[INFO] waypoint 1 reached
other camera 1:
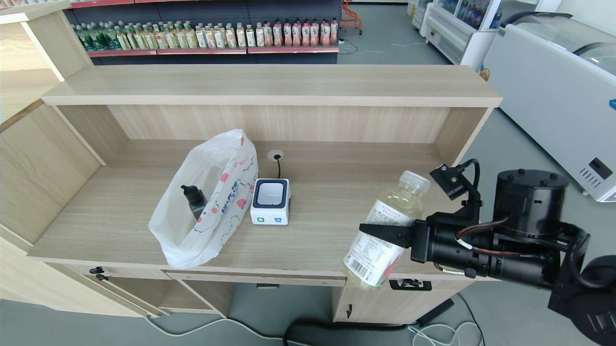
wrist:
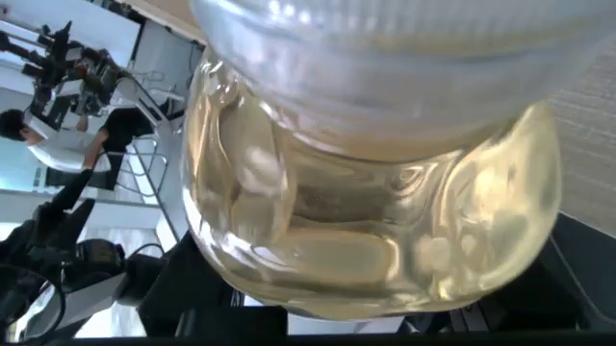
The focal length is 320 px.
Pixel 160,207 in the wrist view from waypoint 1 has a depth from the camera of 2.88 m.
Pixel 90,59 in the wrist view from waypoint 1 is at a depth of 1.65 m.
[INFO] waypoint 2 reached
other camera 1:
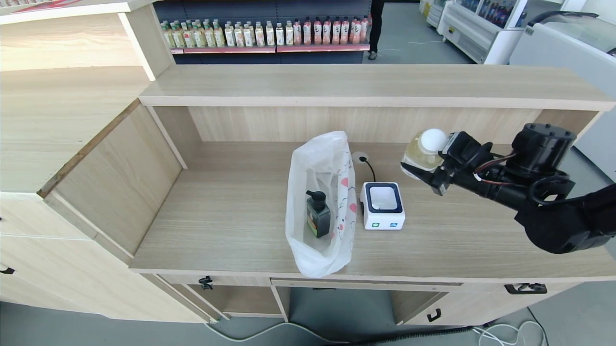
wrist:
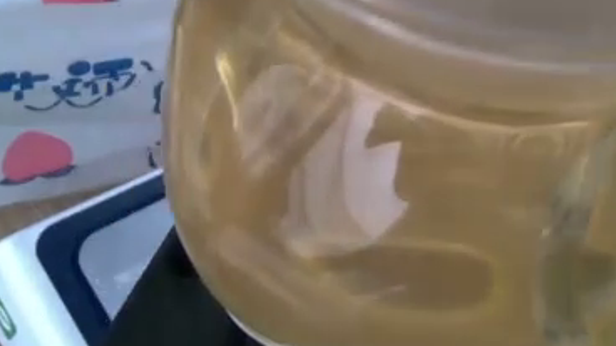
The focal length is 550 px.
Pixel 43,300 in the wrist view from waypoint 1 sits 0.43 m from the camera.
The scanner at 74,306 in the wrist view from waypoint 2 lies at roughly 0.23 m from the camera.
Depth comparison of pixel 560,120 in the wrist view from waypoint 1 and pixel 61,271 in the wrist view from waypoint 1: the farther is pixel 61,271 in the wrist view from waypoint 1.
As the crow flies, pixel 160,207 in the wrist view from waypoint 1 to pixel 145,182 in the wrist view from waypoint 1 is 0.39 m.
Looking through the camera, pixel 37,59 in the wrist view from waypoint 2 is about 0.23 m away.
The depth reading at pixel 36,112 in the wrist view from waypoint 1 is 1.46 m.
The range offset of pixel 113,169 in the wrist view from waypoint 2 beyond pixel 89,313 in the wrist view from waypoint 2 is 0.06 m.
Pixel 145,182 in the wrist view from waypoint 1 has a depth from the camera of 3.08 m.
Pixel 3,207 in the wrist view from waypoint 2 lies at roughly 0.29 m from the camera.
